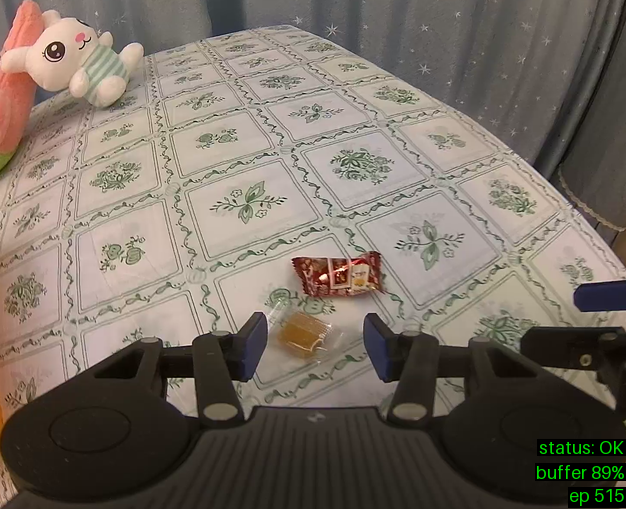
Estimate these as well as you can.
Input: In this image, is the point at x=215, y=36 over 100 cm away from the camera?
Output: no
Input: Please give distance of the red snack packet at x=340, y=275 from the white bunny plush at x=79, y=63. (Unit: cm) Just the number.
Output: 39.7
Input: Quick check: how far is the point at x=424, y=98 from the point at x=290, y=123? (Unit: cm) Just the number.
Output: 16.7
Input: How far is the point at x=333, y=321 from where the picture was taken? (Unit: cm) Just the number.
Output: 18.0
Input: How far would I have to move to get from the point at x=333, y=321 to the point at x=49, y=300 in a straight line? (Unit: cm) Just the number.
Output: 20.4
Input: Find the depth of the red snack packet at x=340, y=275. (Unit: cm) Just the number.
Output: 17.9
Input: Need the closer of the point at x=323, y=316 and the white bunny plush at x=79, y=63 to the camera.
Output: point at x=323, y=316
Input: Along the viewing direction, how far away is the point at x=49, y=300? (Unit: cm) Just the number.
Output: 17.6
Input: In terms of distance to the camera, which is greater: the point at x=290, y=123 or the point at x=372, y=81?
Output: point at x=372, y=81
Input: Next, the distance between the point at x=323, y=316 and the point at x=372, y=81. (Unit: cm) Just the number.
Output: 30.2
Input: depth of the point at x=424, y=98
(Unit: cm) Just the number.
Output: 32.9
